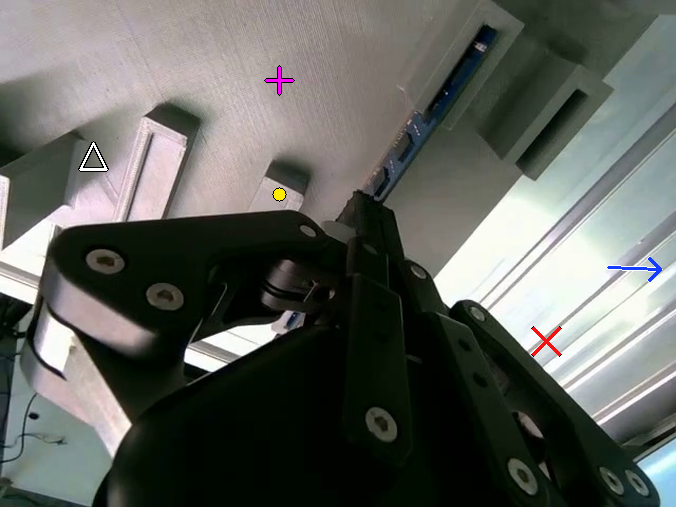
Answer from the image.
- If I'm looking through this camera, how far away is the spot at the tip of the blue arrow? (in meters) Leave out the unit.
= 0.196
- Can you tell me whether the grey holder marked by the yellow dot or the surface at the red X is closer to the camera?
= grey holder marked by the yellow dot
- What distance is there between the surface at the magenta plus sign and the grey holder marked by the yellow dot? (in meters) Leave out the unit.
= 0.041
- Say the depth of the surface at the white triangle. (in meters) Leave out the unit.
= 0.166
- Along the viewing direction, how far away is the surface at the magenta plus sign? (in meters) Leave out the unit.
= 0.148
